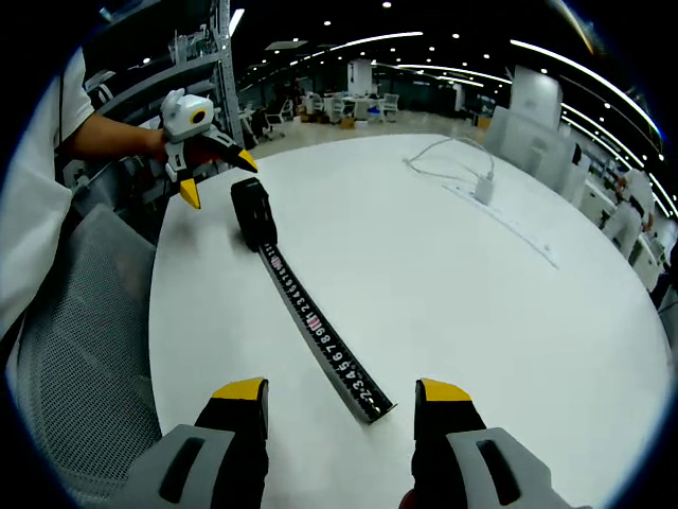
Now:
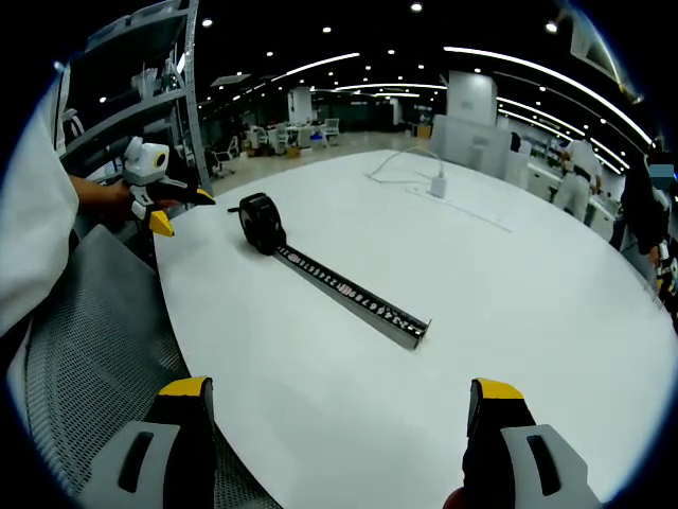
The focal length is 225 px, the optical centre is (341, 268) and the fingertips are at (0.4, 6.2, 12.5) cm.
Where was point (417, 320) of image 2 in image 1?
[383, 394]
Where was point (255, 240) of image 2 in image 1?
[244, 230]
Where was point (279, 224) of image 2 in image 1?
[268, 214]
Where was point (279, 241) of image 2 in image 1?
[268, 236]
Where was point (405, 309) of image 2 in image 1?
[372, 375]
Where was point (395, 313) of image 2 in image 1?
[360, 375]
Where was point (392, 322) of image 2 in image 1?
[351, 387]
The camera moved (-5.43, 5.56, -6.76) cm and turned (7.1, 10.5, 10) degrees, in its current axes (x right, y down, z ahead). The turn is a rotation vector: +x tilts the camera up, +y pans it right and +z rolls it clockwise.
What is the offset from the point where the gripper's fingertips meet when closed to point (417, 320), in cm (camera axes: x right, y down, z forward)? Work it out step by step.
Match in image 1: (383, 394)
Lens distortion: too large to triangulate
Depth ≈ 21.0 cm
Right of the camera ≈ 7.6 cm
Down from the camera ≈ 5.1 cm
Offset = (right, down, depth) - fingertips = (7.6, 5.1, 21.0) - (0.4, 6.2, 12.5) = (7.2, -1.1, 8.5) cm
Would closing now pinch that exact spot? no
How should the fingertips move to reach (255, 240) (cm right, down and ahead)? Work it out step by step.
Match in image 1: (244, 230)
Lens distortion: small
Corrected for the turn = (244, 230) rotated by (-7.1, -10.5, -10) degrees = (188, 278)
Disparity in x = 188 - 255 = -67 px
Pixels from centre = 188 - 341 = -153 px
Depth = (focal length * move right - pixels from centre * move ahead) / disparity = (225 * (-5.43) - (-153) * (-6.76)) / (-67) = (-1221.75 - 1034.28) / (-67) = -2256.03 / (-67) = 33.7 cm
Right of the camera ≈ -13.5 cm
Down from the camera ≈ -4.6 cm
Offset = (right, down, depth) - fingertips = (-13.5, -4.6, 33.7) - (0.4, 6.2, 12.5) = (-13.9, -10.8, 21.2) cm
Would closing now pinch that exact spot? no
